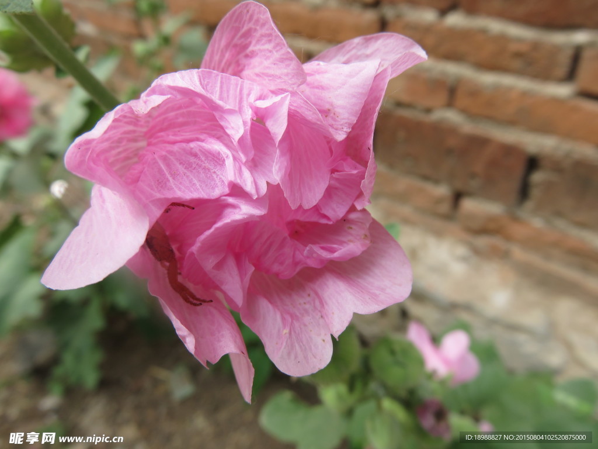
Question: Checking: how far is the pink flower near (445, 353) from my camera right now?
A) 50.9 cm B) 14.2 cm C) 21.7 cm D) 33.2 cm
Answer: A) 50.9 cm

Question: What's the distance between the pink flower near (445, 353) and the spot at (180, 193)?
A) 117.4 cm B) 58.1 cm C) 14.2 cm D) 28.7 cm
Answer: D) 28.7 cm

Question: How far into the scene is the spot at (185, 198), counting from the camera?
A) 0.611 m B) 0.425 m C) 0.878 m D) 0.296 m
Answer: D) 0.296 m

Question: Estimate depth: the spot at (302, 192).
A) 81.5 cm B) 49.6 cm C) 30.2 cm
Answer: C) 30.2 cm

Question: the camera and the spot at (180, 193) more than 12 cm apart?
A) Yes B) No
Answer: A) Yes

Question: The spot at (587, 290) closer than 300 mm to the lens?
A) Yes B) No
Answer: B) No

